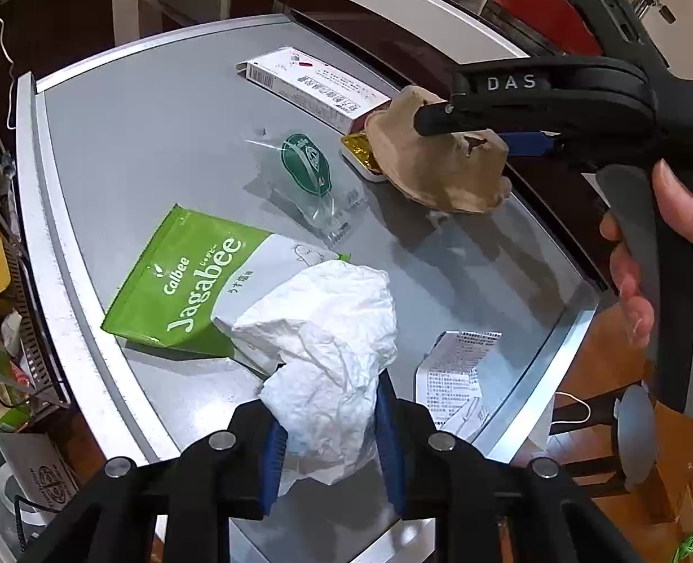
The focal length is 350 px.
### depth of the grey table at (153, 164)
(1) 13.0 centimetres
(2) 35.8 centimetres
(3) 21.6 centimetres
(3) 21.6 centimetres

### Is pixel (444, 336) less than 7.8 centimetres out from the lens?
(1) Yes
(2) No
(2) No

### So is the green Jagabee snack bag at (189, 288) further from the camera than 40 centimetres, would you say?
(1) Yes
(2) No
(2) No

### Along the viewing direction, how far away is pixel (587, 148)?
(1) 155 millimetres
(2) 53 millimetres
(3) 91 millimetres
(1) 155 millimetres

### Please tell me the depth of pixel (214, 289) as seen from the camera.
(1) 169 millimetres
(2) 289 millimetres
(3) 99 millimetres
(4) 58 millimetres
(1) 169 millimetres

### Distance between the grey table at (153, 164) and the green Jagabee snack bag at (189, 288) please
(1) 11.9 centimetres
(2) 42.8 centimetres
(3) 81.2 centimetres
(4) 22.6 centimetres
(1) 11.9 centimetres

